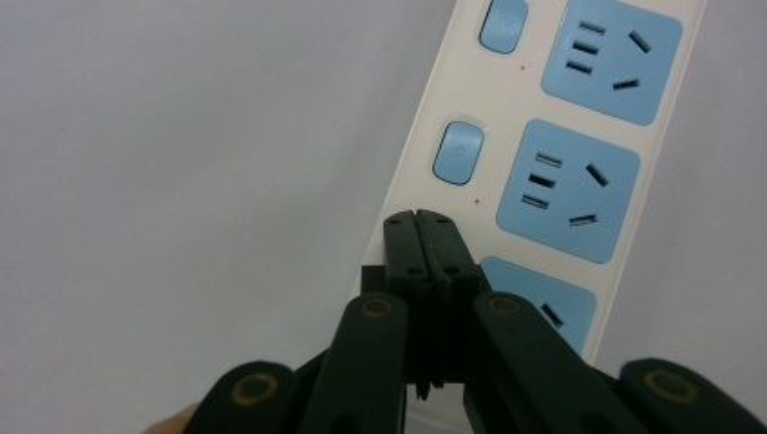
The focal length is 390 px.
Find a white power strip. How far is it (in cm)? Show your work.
Location: (543, 136)
Edge pixels: (419, 108), (649, 182)
Apparent size = √((649 - 419)² + (182 - 108)²) = 242 px
Physical size ≈ 7.0 cm
Depth = focal length · physical size / apparent size = 390 · 7.0 / 242 = 11.3 cm
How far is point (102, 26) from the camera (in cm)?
15.2
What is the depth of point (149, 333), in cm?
14.0
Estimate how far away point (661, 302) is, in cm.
13.7
